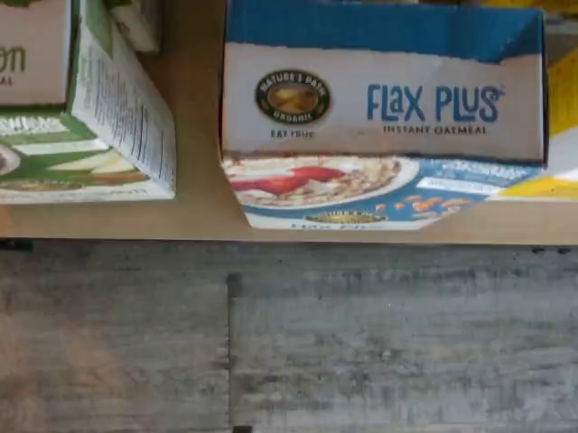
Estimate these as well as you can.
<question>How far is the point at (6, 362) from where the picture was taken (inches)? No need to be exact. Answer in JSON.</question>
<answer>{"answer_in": 19}</answer>
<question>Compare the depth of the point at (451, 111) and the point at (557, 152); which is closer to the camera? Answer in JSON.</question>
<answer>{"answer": "point at (451, 111)"}</answer>
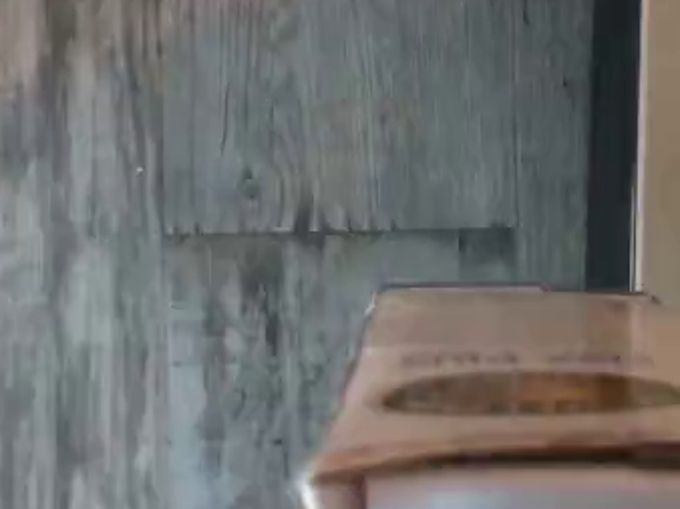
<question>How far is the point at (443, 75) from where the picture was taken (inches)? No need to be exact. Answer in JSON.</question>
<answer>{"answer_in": 18}</answer>
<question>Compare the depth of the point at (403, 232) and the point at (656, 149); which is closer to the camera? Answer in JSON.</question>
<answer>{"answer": "point at (656, 149)"}</answer>
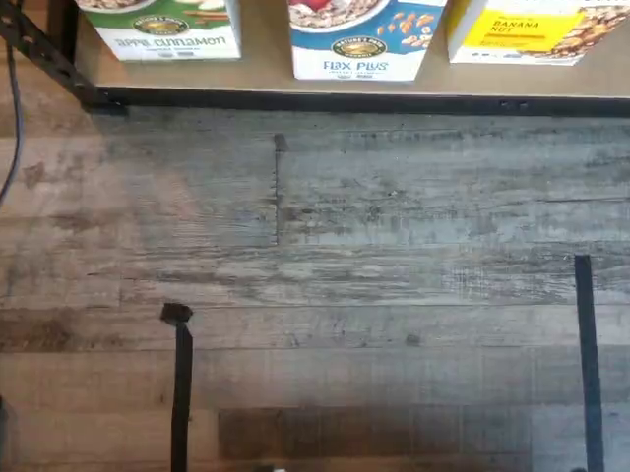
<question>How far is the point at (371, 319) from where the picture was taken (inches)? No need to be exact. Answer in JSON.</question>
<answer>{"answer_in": 27}</answer>
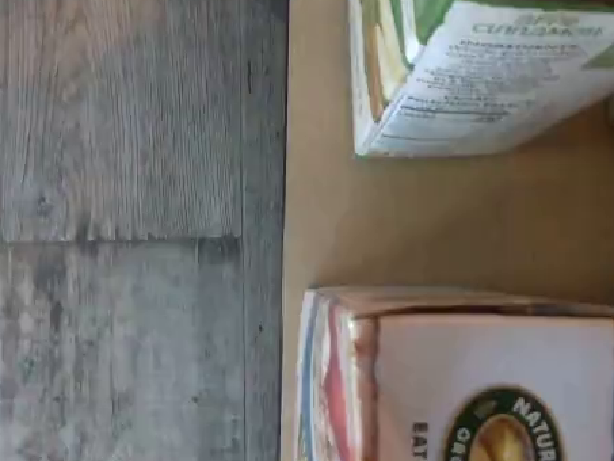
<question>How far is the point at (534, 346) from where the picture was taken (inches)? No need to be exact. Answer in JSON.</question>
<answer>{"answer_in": 5}</answer>
